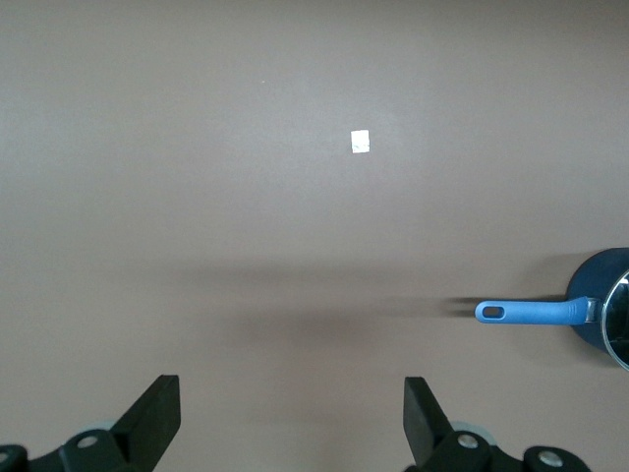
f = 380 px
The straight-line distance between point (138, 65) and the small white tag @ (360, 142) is 32.8 centimetres.
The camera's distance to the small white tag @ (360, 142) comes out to 54.1 centimetres.
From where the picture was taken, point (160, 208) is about 55.2 centimetres away.
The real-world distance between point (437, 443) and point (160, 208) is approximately 52.5 centimetres.
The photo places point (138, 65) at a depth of 52.6 centimetres.
